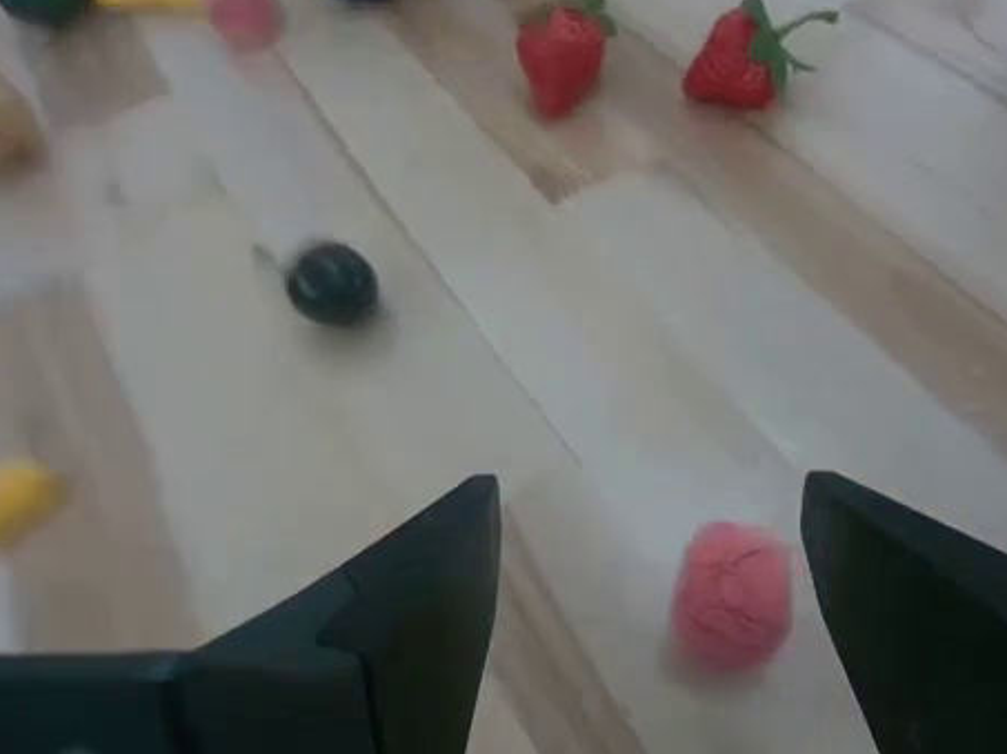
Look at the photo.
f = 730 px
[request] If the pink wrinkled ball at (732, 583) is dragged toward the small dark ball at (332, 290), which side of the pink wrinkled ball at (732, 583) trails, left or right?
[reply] right
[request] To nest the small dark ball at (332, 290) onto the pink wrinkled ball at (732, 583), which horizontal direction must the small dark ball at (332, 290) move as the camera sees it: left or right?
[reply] right
